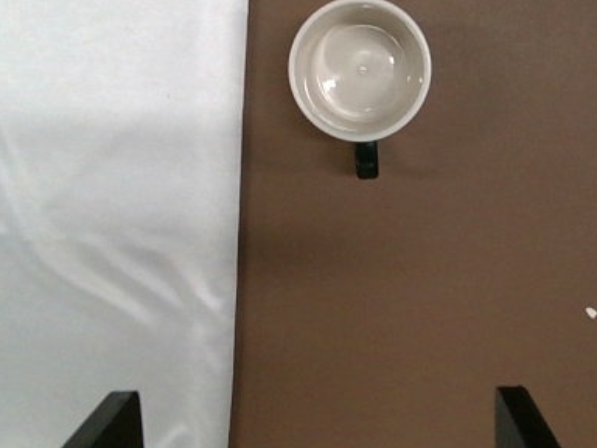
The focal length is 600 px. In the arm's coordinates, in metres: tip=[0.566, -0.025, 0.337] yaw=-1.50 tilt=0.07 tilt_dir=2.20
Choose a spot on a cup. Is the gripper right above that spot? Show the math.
Cup: pixel (361, 63)
Spot straight below the gripper: (365, 188)
Offset right in the image ~ -0.002 m
Offset up in the image ~ 0.102 m
Image right, in the arm's axes = (cos(yaw), sin(yaw)) = (cos(-1.50), sin(-1.50)) = (0.071, -0.997)
Image up, in the arm's axes = (-sin(yaw), cos(yaw)) = (0.997, 0.071)
Move = offset right * image right + offset up * image up = -0.002 * (0.071, -0.997) + 0.102 * (0.997, 0.071) = (0.102, 0.009) m
Goal = tip + move = (0.566, -0.025) + (0.102, 0.009) = (0.668, -0.016) m
Length of the move = sqrt(0.102**2 + 0.009**2) = 0.102 m
Lined up (within 0.02 m)? 0.102 >= 0.02, so no
